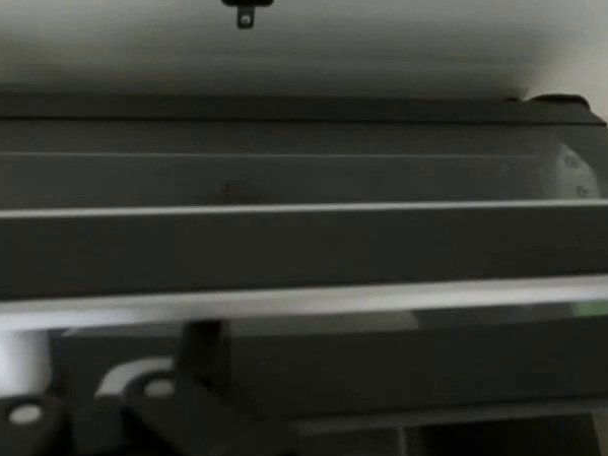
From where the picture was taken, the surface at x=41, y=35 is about 290mm away.
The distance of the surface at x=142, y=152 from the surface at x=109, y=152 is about 12mm.
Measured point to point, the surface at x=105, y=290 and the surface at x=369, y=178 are 169mm apart.
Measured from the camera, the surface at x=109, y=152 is 266mm away.
